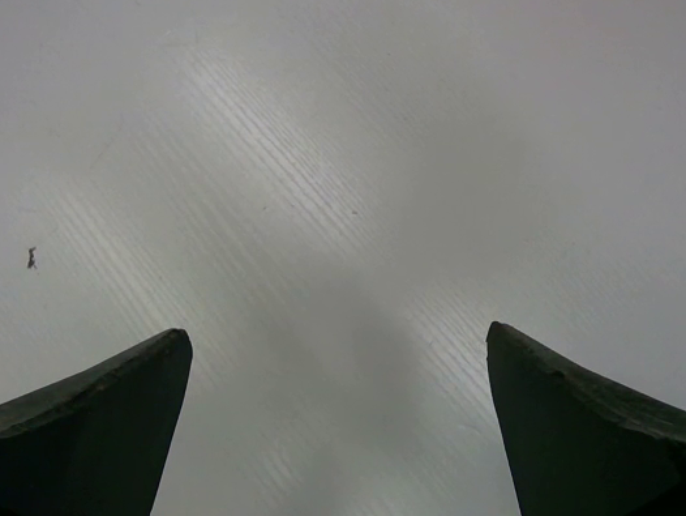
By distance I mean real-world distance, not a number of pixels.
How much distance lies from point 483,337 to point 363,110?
144mm

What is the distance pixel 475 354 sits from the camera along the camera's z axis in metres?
0.28

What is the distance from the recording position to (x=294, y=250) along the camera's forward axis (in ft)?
0.94

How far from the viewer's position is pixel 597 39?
0.29m

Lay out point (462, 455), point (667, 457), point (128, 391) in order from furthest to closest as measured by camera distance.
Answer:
point (462, 455) > point (128, 391) > point (667, 457)

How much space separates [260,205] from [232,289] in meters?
0.05

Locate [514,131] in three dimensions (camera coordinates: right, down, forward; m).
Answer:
(0.097, -0.071, 0.290)

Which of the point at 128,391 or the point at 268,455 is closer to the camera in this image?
the point at 128,391

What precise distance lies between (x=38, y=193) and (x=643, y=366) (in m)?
0.35

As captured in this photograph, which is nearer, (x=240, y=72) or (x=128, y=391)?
(x=128, y=391)

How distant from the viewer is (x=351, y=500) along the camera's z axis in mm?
269

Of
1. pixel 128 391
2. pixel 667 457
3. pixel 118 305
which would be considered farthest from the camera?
pixel 118 305

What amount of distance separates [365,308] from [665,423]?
21.0 cm

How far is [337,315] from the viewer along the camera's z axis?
0.28 m

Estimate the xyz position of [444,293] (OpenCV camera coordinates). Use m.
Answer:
(0.055, 0.019, 0.281)

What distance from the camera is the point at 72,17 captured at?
1.027 ft

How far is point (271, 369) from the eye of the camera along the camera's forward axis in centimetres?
28.0

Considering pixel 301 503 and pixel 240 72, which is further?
pixel 240 72

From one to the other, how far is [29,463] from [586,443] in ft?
0.29

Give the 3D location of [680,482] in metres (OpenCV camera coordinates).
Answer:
(0.040, 0.026, 0.058)

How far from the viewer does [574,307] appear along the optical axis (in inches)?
10.86

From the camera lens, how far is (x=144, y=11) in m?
0.31

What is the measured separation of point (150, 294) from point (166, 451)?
0.17 meters
